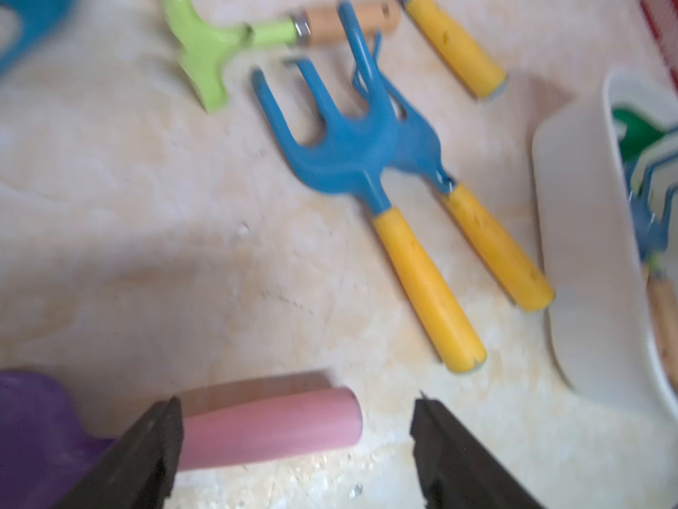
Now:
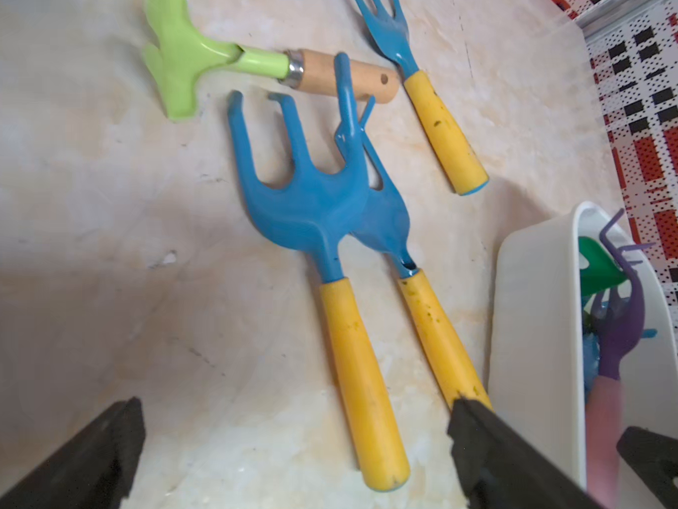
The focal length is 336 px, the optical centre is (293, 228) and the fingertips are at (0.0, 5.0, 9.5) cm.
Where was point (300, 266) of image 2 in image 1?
[352, 207]
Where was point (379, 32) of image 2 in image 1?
out of view
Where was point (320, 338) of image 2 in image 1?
[383, 264]
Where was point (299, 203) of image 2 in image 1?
[337, 152]
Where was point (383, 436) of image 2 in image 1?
[457, 330]
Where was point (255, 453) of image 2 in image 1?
[353, 367]
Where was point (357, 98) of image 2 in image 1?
[366, 39]
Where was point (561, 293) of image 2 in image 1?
[602, 170]
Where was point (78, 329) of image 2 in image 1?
[192, 302]
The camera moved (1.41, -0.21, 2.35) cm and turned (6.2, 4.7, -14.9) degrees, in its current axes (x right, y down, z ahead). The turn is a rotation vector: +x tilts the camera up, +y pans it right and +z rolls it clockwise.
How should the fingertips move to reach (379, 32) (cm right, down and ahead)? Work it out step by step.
In image 1: out of view, so can't triangulate
Depth ≈ 26.2 cm
Right of the camera ≈ 6.7 cm
Down from the camera ≈ -14.4 cm
From the fingertips = (right, down, depth) − fingertips = (6.7, -14.4, 26.2) − (0.0, 5.0, 9.5) = (6.7, -19.4, 16.7) cm
Between the fingers? no
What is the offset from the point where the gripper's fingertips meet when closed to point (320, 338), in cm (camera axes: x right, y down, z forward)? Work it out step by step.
In image 1: (383, 264)
Lens distortion: small, but non-square pixels can throw off triangulation
Depth ≈ 19.2 cm
Right of the camera ≈ 1.5 cm
Down from the camera ≈ 5.9 cm
From the fingertips = (right, down, depth) − fingertips = (1.5, 5.9, 19.2) − (0.0, 5.0, 9.5) = (1.5, 0.9, 9.7) cm
Between the fingers? no
